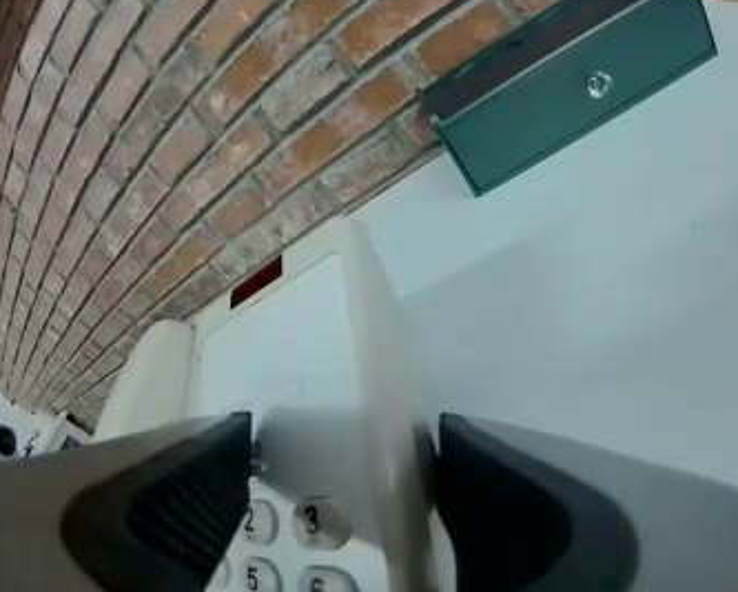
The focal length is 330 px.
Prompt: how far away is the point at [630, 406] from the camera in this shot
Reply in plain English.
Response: The point at [630, 406] has a depth from the camera of 11.8 centimeters.

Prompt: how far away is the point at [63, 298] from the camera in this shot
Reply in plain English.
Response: The point at [63, 298] has a depth from the camera of 63.5 centimeters.

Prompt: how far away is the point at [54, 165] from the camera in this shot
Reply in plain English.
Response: The point at [54, 165] has a depth from the camera of 40.4 centimeters.

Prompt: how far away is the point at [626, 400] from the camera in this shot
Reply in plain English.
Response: The point at [626, 400] has a depth from the camera of 12.1 centimeters.

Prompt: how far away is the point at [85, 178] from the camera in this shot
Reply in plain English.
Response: The point at [85, 178] has a depth from the camera of 42.0 centimeters.

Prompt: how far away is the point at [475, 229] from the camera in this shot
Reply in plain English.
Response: The point at [475, 229] has a depth from the camera of 25.1 centimeters.

